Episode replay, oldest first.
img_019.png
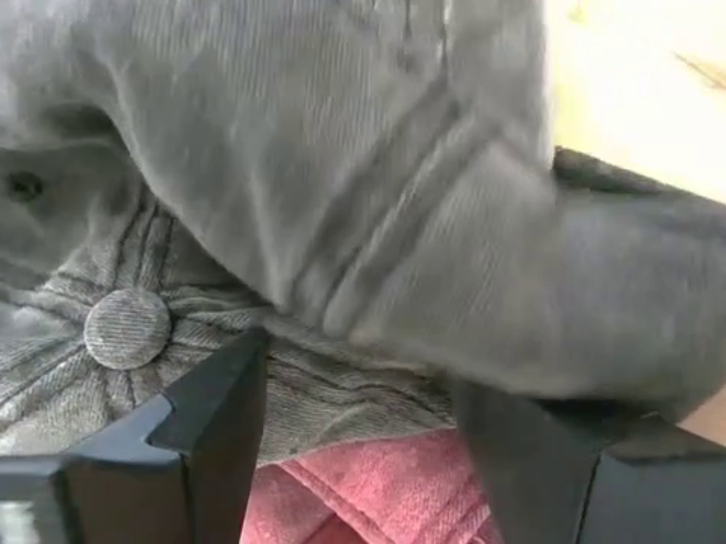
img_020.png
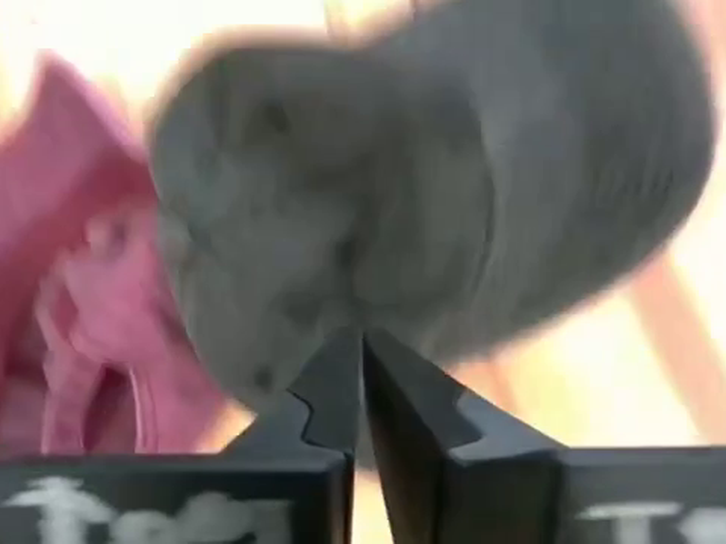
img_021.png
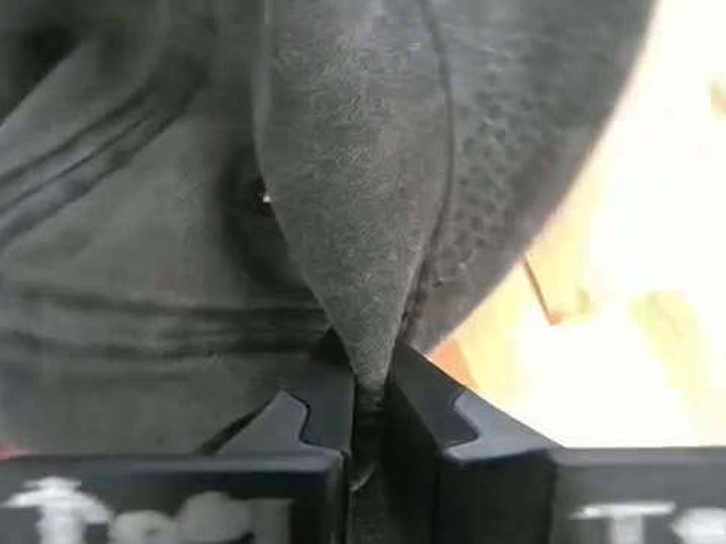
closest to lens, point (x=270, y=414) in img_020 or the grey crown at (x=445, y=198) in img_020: point (x=270, y=414) in img_020
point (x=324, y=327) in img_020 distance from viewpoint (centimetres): 17
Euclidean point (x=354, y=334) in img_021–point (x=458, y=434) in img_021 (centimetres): 4
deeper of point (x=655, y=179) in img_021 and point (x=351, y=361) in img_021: point (x=655, y=179) in img_021
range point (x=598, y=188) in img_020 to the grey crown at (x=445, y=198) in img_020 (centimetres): 5
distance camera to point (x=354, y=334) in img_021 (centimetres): 10
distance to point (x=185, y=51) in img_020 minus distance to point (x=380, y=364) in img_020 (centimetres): 20
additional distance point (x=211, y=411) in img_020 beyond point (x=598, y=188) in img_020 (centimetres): 4
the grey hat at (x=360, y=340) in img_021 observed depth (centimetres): 10
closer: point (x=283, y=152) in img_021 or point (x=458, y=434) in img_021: point (x=458, y=434) in img_021
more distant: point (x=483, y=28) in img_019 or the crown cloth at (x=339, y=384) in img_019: crown cloth at (x=339, y=384) in img_019
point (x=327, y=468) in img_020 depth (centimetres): 3
